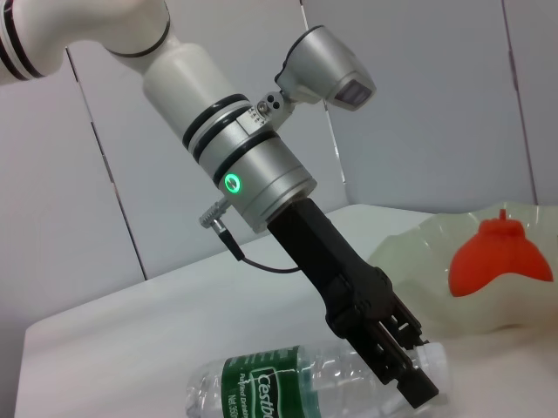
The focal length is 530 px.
How far into the scene is the point at (x=403, y=265), counting from the camera?
Answer: about 55.5 centimeters
Between the point at (x=46, y=140) and the point at (x=420, y=302), which is further from where the shot was taken?
Answer: the point at (x=46, y=140)
depth of the point at (x=156, y=132)
Answer: about 89.0 centimeters
From where the camera stands, is the point at (x=447, y=356) or the point at (x=327, y=121) closer?
Answer: the point at (x=447, y=356)
What is the true 3D distance from the point at (x=46, y=140) to the point at (x=447, y=356)?
Answer: about 67.3 centimeters
Judge whether the point at (x=133, y=389) lies more than 100 centimeters away from the camera.
Answer: no
I need the actual distance from the point at (x=420, y=302) to the point at (x=133, y=389), not the on-screen one.
Answer: about 29.1 centimeters
